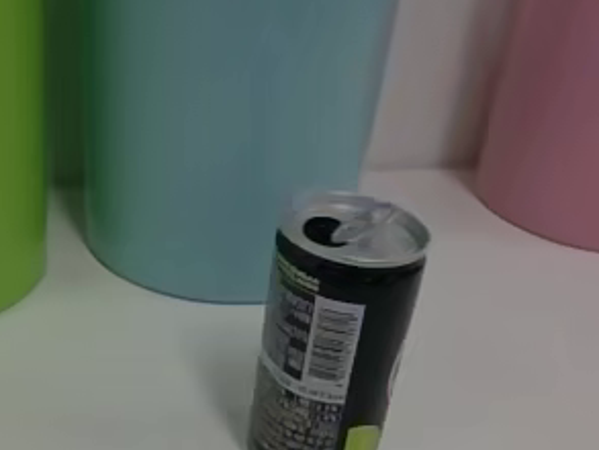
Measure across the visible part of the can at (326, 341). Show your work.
Actual size ≈ 5.0 cm
Edges: (262, 331), (401, 354)
Size in the image = √((401 − 262)² + (354 − 331)²) = 141 px
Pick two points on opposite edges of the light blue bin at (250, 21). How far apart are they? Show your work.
Actual size ≈ 14.5 cm
Edges: (81, 22), (383, 76)
Size in the image = √((383 − 81)² + (76 − 22)²) = 307 px
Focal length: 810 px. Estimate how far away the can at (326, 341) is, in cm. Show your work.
Distance = focal length × actual size ÷ size in the image = 810 × 5.0 ÷ 141 = 28.7 cm
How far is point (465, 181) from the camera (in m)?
0.613
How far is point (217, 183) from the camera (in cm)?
37.8
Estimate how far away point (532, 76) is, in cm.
51.9
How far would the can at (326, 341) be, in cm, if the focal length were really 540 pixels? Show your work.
Distance = focal length × actual size ÷ size in the image = 540 × 5.0 ÷ 141 = 19.1 cm
